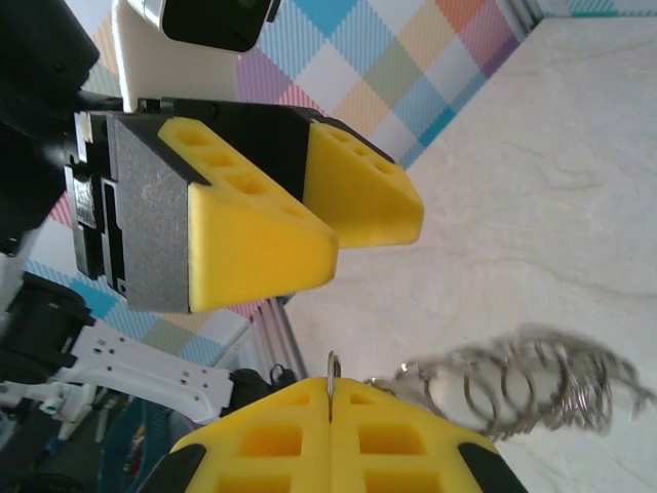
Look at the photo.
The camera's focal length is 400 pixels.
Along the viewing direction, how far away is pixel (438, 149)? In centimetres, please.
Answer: 71.5 centimetres
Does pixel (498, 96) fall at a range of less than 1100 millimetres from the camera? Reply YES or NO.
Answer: YES
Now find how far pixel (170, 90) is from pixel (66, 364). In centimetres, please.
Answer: 38.0 centimetres
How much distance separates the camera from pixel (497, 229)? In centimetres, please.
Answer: 53.6 centimetres
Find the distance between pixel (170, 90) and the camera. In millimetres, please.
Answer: 148 millimetres
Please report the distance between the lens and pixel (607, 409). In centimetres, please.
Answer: 35.2 centimetres
